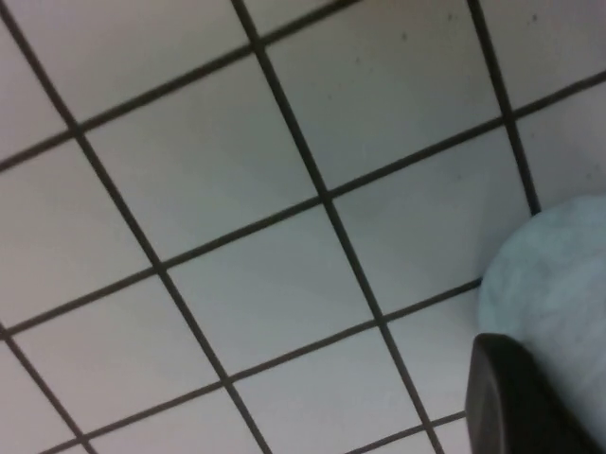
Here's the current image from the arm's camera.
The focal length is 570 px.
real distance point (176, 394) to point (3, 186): 79 millimeters
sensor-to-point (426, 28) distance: 137 millimeters
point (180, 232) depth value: 158 millimeters
